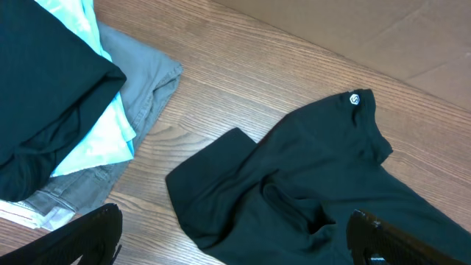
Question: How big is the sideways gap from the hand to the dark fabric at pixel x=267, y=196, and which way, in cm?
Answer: right: 5.0

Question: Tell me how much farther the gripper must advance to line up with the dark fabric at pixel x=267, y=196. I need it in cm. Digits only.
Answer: 23.4

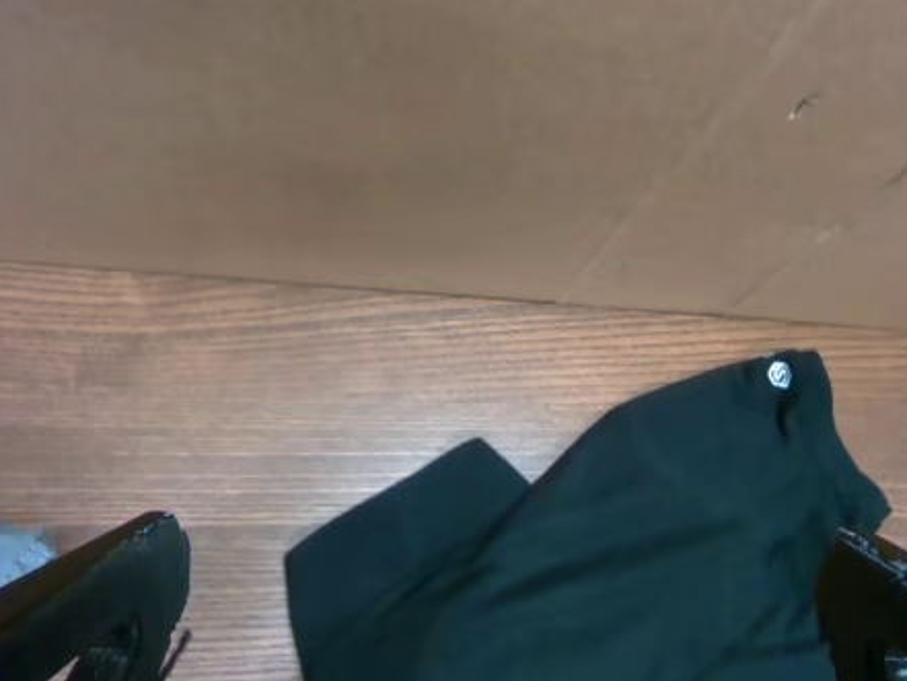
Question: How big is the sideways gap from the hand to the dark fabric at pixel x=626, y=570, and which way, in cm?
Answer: right: 7.7

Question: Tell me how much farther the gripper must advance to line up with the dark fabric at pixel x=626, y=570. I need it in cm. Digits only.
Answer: 25.0

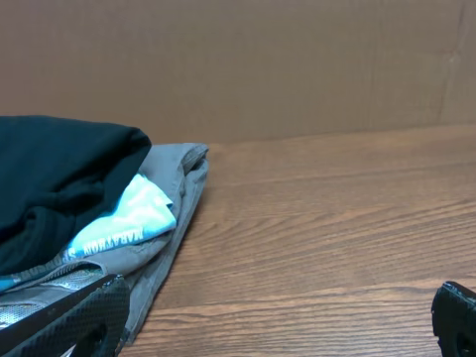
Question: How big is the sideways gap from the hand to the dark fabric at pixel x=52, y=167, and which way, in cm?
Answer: left: 20.6

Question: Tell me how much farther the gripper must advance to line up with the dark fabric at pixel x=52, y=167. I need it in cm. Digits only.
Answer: 18.7

